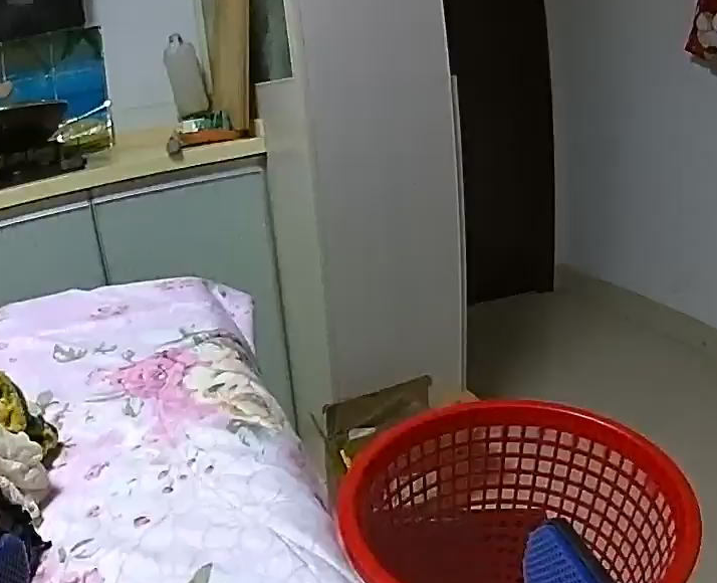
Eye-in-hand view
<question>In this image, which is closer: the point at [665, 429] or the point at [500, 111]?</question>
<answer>The point at [665, 429]</answer>
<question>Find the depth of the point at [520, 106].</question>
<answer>2.30 m</answer>
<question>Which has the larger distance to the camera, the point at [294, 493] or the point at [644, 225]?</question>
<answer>The point at [644, 225]</answer>
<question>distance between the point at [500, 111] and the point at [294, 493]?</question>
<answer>2.19 m</answer>
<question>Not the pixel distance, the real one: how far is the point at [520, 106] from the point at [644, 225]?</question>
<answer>0.65 m</answer>
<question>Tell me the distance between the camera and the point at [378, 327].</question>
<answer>1.24 m</answer>
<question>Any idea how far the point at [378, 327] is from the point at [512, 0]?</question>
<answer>1.61 m</answer>
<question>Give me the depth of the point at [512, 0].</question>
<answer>2.16 m</answer>
